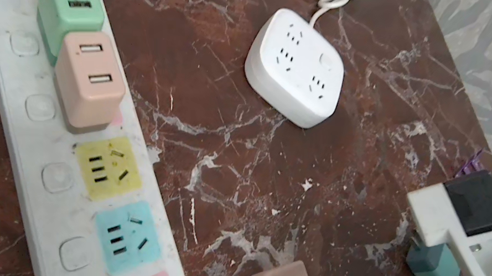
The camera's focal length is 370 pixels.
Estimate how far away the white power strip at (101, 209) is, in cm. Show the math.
Real size: about 7.9 cm
Edge pixels: (24, 227), (160, 196)
Size in pixels = sqrt((160 - 24)^2 + (227 - 196)^2) = 139 px
Distance from the camera = focal length * real size / size in pixels = 370 * 7.9 / 139 = 21.0 cm
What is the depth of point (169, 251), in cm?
23.4
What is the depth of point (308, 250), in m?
0.33
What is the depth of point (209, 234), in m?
0.29
